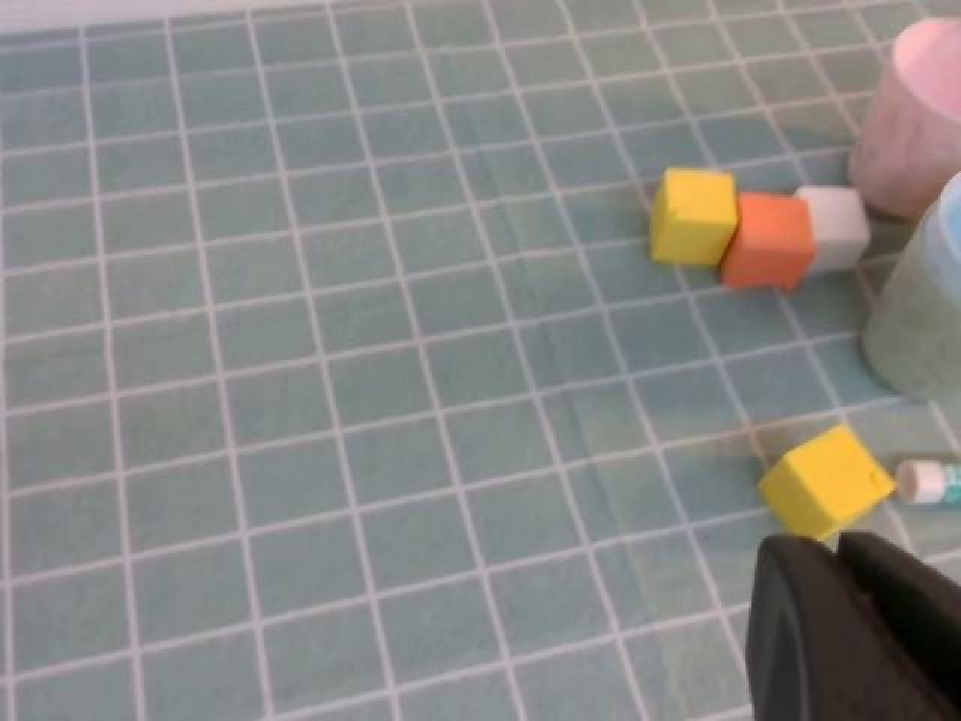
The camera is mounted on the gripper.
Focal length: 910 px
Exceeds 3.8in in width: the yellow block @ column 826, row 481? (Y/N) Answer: N
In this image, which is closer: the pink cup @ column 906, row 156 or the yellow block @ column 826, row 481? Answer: yellow block
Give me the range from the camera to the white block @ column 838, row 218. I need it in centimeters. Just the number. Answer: 47.4
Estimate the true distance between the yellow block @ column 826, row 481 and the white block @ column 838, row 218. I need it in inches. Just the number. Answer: 6.2
